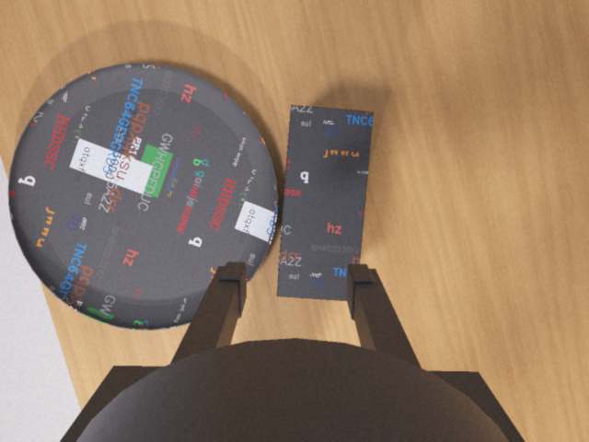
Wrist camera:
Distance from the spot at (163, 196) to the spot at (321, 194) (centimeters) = 15.9
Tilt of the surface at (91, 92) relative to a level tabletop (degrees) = 21
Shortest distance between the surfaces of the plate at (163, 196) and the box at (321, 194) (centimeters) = 0.4
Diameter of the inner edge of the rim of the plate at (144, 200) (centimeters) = 22.2
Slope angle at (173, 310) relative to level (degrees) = 21
